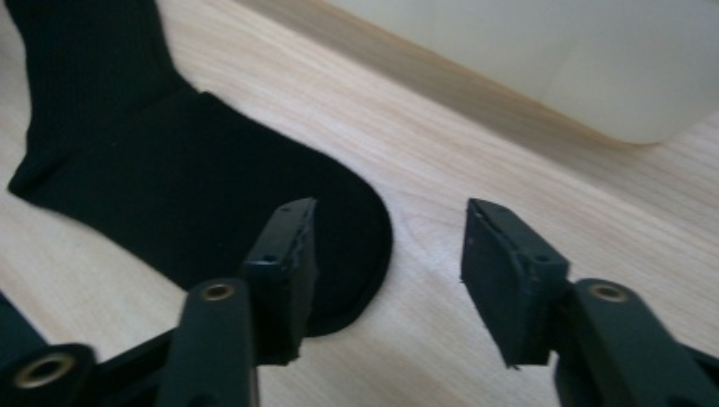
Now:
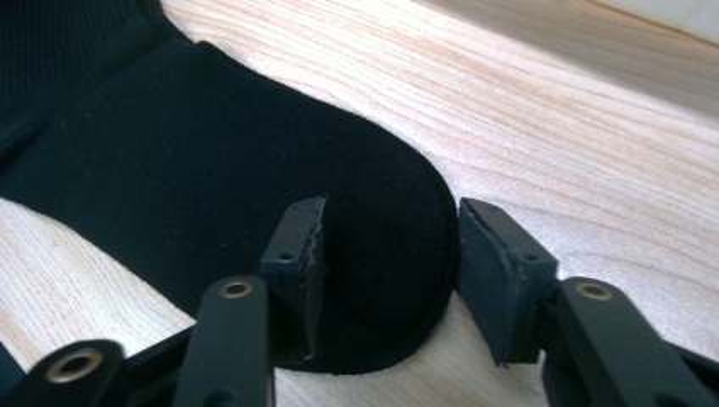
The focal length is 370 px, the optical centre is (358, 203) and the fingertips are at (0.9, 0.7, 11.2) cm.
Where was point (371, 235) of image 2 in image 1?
[328, 238]
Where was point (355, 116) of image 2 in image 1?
[320, 152]
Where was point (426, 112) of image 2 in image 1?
[372, 152]
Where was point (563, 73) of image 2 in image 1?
[467, 128]
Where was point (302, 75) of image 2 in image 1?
[282, 120]
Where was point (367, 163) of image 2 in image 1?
[328, 187]
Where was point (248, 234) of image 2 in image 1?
[238, 238]
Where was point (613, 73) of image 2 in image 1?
[499, 130]
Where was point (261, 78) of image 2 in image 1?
[252, 121]
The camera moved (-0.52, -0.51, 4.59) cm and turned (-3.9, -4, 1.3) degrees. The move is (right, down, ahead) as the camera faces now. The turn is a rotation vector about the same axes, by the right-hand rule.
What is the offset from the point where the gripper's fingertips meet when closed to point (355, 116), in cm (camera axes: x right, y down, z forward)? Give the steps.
Same point in image 1: (320, 152)
Lens distortion: small, but the parallax is too slight for a reliable depth
Depth ≈ 11.9 cm
Right of the camera = (x − centre x) × depth ÷ focal length = (355 − 358) × 11.9 ÷ 370 = -0.1 cm
Down from the camera = (y − centre y) × depth ÷ focal length = (116 − 203) × 11.9 ÷ 370 = -2.8 cm
From the fingertips = (right, down, depth) − fingertips = (-0.1, -2.8, 11.9) − (0.9, 0.7, 11.2) = (-1.0, -3.5, 0.7) cm
Would closing now pinch that exact spot? no
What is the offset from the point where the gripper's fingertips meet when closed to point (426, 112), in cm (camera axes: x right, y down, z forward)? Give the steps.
Same point in image 1: (372, 152)
Lens distortion: small
Corrected for the turn = (372, 152) rotated by (3.9, 4, -1.3) degrees = (397, 125)
Parallax in x = 397 − 426 = -29 px
Pixels from centre = 397 − 358 = 39 px
Depth = (focal length × move right − pixels from centre × move ahead) ÷ parallax = (370 × (-0.52) − 39 × 4.59) ÷ (-29) = (-192.4 − 179.01) ÷ (-29) = -371.41 ÷ (-29) = 12.8 cm
Right of the camera = (x − centre x) × depth ÷ focal length = (426 − 358) × 12.8 ÷ 370 = 2.4 cm
Down from the camera = (y − centre y) × depth ÷ focal length = (112 − 203) × 12.8 ÷ 370 = -3.1 cm
From the fingertips = (right, down, depth) − fingertips = (2.4, -3.1, 12.8) − (0.9, 0.7, 11.2) = (1.5, -3.8, 1.6) cm
Would closing now pinch that exact spot? no
